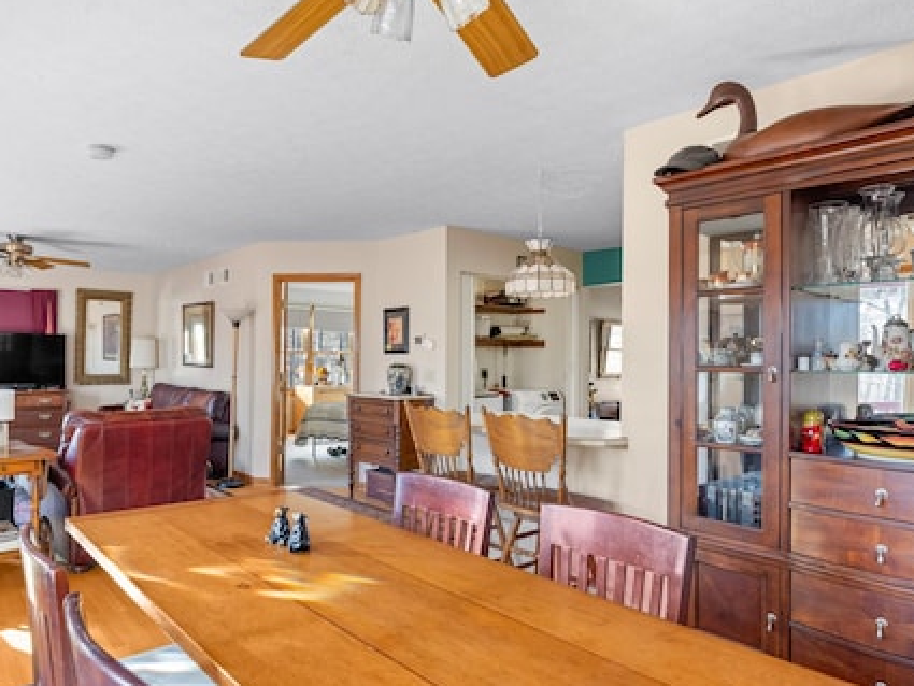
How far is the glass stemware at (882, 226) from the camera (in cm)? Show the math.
Edges: (882, 183), (885, 280)
Real size ≈ 31.8 cm
Size in pixels = sqrt((885 - 882)^2 + (280 - 183)^2) = 97 px
Focal length ≈ 650 px
Depth = focal length * real size / size in pixels = 650 * 31.8 / 97 = 213.1 cm
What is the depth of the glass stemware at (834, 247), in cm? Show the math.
Edges: (833, 200), (830, 283)
Real size ≈ 28.5 cm
Size in pixels = sqrt((833 - 830)^2 + (283 - 200)^2) = 83 px
Depth = focal length * real size / size in pixels = 650 * 28.5 / 83 = 223.2 cm
